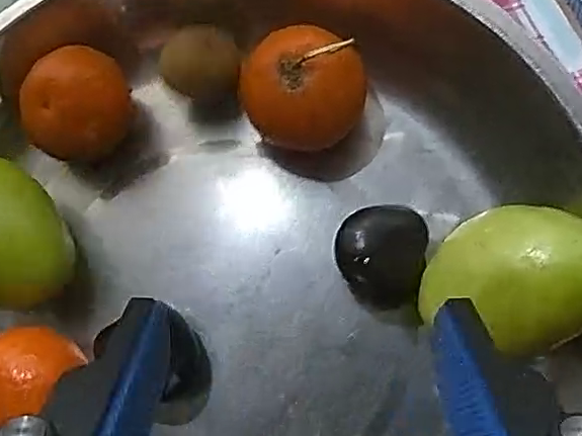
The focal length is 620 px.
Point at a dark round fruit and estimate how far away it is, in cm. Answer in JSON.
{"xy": [380, 246], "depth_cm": 16.1}
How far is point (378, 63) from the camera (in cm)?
19.1
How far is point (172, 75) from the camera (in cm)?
19.3
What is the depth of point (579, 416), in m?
0.07
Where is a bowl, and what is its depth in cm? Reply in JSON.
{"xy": [199, 219], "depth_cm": 19.0}
